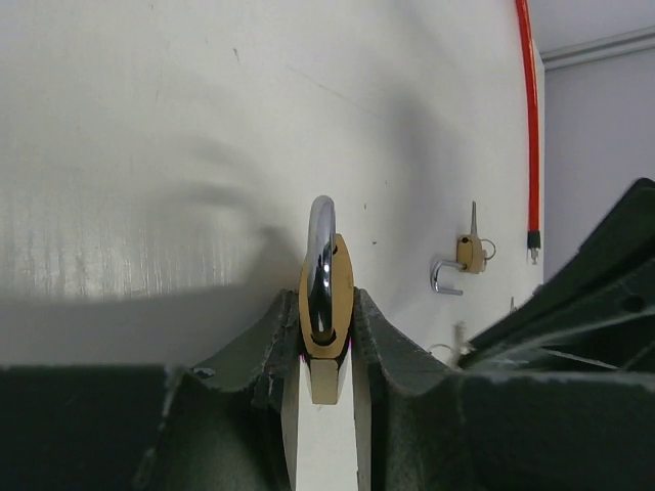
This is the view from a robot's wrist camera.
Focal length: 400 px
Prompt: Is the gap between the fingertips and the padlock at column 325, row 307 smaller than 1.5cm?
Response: Nope.

